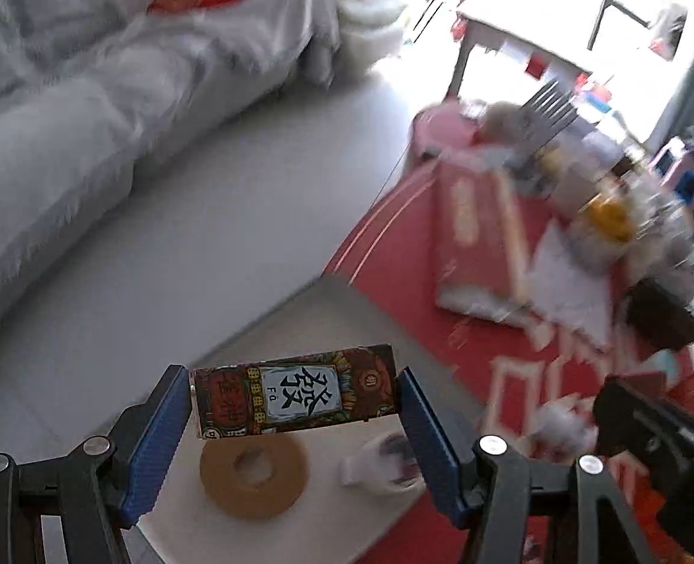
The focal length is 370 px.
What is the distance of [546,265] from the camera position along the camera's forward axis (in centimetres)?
47.5

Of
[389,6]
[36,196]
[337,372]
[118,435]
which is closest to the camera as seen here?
[118,435]

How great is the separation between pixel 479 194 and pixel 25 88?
1.13m

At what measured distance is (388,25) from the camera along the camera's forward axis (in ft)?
5.34

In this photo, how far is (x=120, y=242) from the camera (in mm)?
902

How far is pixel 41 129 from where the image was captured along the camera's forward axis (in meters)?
0.50

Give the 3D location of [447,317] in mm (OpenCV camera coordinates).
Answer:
(112, 39, 398)

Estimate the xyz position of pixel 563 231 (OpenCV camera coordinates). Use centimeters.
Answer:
(36.4, -8.1, 53.4)

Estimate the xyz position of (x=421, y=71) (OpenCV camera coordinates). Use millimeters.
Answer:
(530, -1354, 2090)

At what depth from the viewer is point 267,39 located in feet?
3.25

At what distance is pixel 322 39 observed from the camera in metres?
1.25

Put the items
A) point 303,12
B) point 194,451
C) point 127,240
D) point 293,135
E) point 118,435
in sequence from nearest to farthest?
point 118,435 → point 194,451 → point 127,240 → point 303,12 → point 293,135

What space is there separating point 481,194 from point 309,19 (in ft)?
3.58

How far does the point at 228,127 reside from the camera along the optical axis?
1318 millimetres

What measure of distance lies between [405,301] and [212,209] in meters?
0.83

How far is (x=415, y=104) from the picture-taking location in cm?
172.4

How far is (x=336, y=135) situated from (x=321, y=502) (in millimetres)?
1378

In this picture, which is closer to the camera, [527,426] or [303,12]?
[527,426]

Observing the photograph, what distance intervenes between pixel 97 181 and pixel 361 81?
5.181ft

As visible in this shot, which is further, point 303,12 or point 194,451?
point 303,12

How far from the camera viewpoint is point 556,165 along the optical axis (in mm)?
605

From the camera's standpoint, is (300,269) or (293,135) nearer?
(300,269)

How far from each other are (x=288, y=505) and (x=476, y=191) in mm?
473
